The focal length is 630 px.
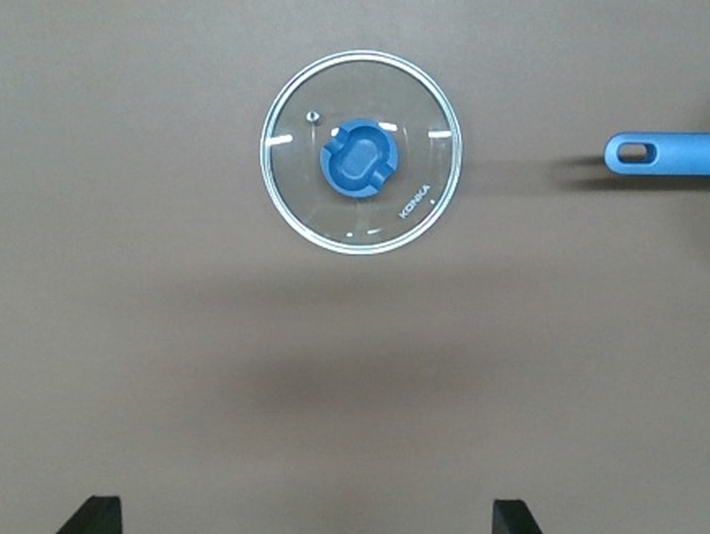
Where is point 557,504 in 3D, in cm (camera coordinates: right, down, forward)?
(19.8, 23.2, 61.0)

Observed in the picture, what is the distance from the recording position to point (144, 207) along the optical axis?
1.801ft

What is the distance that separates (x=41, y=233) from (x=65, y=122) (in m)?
0.10

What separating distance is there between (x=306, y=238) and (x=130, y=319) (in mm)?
180

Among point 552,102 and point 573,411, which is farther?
point 573,411

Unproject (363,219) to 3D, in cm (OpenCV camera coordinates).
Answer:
(0.7, -4.2, 55.1)

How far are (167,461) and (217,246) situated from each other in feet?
0.72

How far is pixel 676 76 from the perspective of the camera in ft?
1.72

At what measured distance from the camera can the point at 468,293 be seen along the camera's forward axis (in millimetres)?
565

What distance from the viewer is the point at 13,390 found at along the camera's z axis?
587mm

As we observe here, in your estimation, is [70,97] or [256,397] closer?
[70,97]

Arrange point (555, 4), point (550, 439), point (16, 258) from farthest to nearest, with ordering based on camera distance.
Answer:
point (550, 439) > point (16, 258) > point (555, 4)

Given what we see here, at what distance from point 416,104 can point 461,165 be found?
0.213ft

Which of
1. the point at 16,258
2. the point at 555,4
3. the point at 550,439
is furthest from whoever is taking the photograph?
the point at 550,439

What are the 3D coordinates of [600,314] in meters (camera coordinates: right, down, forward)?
(0.223, 0.043, 0.569)

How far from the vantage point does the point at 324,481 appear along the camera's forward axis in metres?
0.61

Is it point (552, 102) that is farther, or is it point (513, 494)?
point (513, 494)

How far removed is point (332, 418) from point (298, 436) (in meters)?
0.04

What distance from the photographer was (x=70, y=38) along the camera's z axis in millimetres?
518

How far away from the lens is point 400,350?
57.7 centimetres

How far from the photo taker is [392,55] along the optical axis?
0.52m

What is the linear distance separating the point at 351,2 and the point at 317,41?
4.1 centimetres

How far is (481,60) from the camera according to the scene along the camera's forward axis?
0.52m
